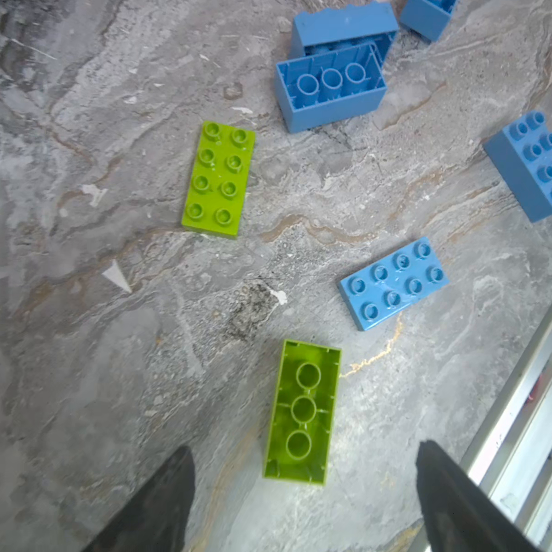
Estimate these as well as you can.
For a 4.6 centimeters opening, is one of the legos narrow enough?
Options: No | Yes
Yes
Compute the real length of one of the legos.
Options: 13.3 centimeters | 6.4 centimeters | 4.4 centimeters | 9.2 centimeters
6.4 centimeters
